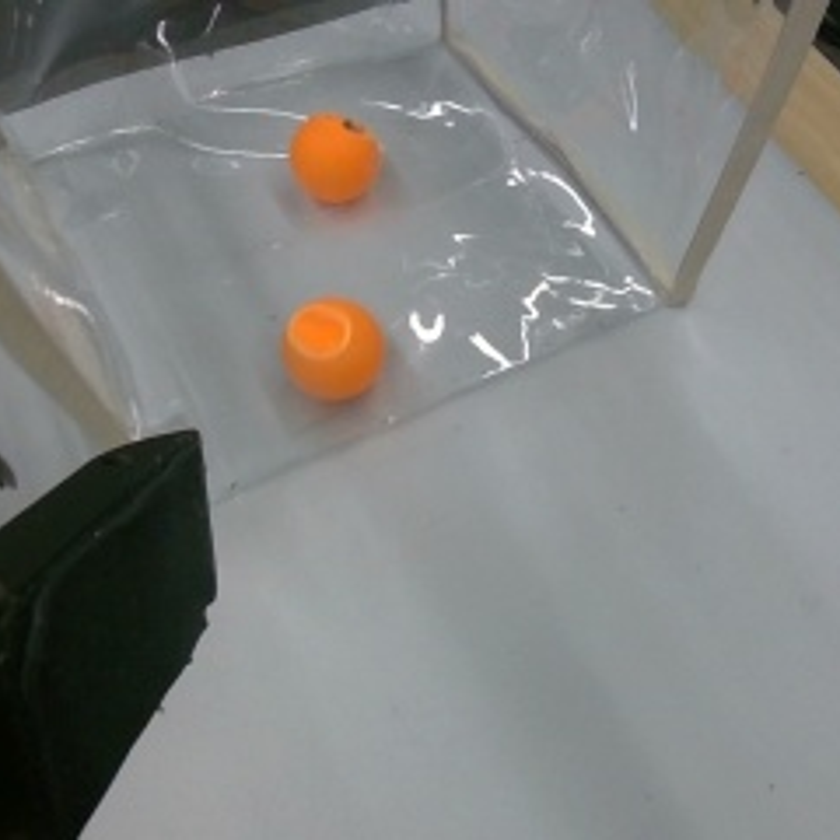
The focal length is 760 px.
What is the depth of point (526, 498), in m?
0.303
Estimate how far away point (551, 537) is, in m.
0.296
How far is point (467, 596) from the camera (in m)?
0.284
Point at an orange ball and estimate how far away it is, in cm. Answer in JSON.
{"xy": [334, 148], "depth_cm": 34.0}
